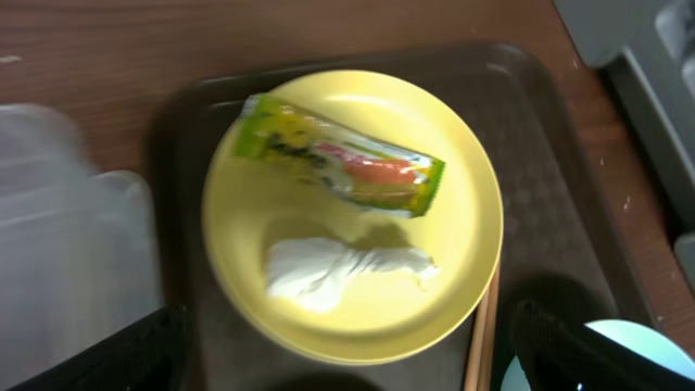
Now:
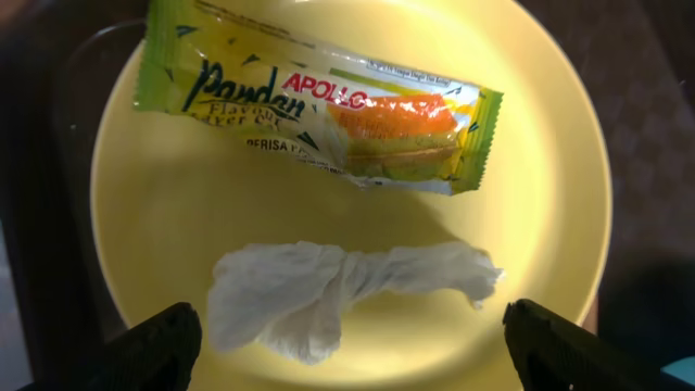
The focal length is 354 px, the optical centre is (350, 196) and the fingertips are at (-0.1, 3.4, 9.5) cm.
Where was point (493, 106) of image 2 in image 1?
[439, 170]
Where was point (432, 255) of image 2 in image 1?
[395, 250]
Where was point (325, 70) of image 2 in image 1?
[341, 141]
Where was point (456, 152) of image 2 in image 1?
[415, 195]
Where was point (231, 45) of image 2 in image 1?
[289, 124]
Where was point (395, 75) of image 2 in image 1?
[382, 147]
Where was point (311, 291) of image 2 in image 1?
[324, 268]
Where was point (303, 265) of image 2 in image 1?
[322, 252]
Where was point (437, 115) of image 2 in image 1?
[405, 172]
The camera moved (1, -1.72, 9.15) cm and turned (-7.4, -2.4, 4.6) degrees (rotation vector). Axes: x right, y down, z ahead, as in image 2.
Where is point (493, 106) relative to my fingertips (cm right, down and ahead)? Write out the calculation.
Same point in image 1: (439, 170)
Lens distortion: small
Corrected for the turn = (439, 170) rotated by (7.4, 2.4, -4.6) degrees = (453, 115)
Parallax in x = 453 − 493 = -40 px
Pixels from centre = 453 − 350 = 103 px
Depth = (focal length × move right − pixels from centre × move ahead) ÷ parallax = (354 × 1 − 103 × 9.15) ÷ (-40) = (354 − 942.45) ÷ (-40) = -588.45 ÷ (-40) = 14.7 cm
Right of the camera = (x − centre x) × depth ÷ focal length = (493 − 350) × 14.7 ÷ 354 = 5.9 cm
Down from the camera = (y − centre y) × depth ÷ focal length = (106 − 196) × 14.7 ÷ 354 = -3.7 cm
From the fingertips = (right, down, depth) − fingertips = (5.9, -3.7, 14.7) − (-0.1, 3.4, 9.5) = (6.0, -7.1, 5.2) cm
Between the fingers? no
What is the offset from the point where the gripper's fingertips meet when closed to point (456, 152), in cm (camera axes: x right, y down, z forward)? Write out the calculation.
Same point in image 1: (415, 195)
Lens distortion: small
Corrected for the turn = (415, 195) rotated by (7.4, 2.4, -4.6) degrees = (429, 143)
Parallax in x = 429 − 456 = -27 px
Pixels from centre = 429 − 350 = 79 px
Depth = (focal length × move right − pixels from centre × move ahead) ÷ parallax = (354 × 1 − 79 × 9.15) ÷ (-27) = (354 − 722.85) ÷ (-27) = -368.85 ÷ (-27) = 13.7 cm
Right of the camera = (x − centre x) × depth ÷ focal length = (456 − 350) × 13.7 ÷ 354 = 4.1 cm
Down from the camera = (y − centre y) × depth ÷ focal length = (152 − 196) × 13.7 ÷ 354 = -1.7 cm
From the fingertips = (right, down, depth) − fingertips = (4.1, -1.7, 13.7) − (-0.1, 3.4, 9.5) = (4.2, -5.1, 4.2) cm
Between the fingers? no
